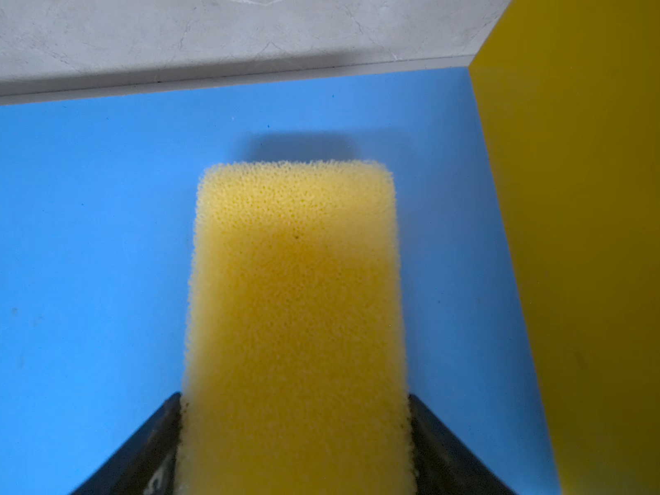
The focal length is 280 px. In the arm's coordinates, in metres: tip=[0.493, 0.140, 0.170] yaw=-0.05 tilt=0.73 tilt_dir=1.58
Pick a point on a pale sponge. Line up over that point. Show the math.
Pale sponge: at (275, 406)
Going straight down, the gripper lands at: (291, 406)
Offset right in the image ≈ -0.004 m
Offset up in the image ≈ 0.004 m
Image right, in the arm's axes = (cos(yaw), sin(yaw)) = (cos(-0.05), sin(-0.05)) = (0.999, -0.050)
Image up, in the arm's axes = (-sin(yaw), cos(yaw)) = (0.050, 0.999)
Move = offset right × image right + offset up × image up = -0.004 × (0.999, -0.050) + 0.004 × (0.050, 0.999) = (-0.004, 0.004) m
New position = tip + move = (0.493, 0.140) + (-0.004, 0.004) = (0.489, 0.144) m
Distance to move = √((-0.004)² + 0.004²) = 0.006 m
Lined up before the move (within 0.02 m)? 0.006 < 0.02, so yes
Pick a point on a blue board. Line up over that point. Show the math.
Blue board: at (55, 189)
Going straight down, the gripper lands at: (291, 406)
Offset right in the image ≈ -0.114 m
Offset up in the image ≈ 0.084 m
Image right, in the arm's axes = (cos(yaw), sin(yaw)) = (cos(-0.05), sin(-0.05)) = (0.999, -0.050)
Image up, in the arm's axes = (-sin(yaw), cos(yaw)) = (0.050, 0.999)
Move = offset right × image right + offset up × image up = -0.114 × (0.999, -0.050) + 0.084 × (0.050, 0.999) = (-0.110, 0.090) m
New position = tip + move = (0.493, 0.140) + (-0.110, 0.090) = (0.383, 0.230) m
Distance to move = √((-0.110)² + 0.090²) = 0.142 m
Lined up before the move (within 0.02 m)? 0.142 ≥ 0.02, so no
